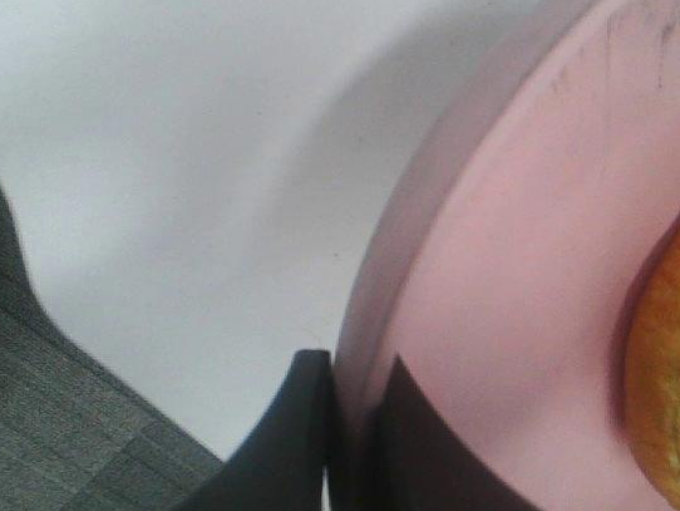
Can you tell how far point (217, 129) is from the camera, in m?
approx. 0.196m
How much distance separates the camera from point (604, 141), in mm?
approx. 113mm
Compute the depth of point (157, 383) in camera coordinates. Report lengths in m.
approx. 0.215m
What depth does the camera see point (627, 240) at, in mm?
approx. 129mm
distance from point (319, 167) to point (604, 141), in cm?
approx. 11.8cm
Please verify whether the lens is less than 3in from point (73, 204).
no
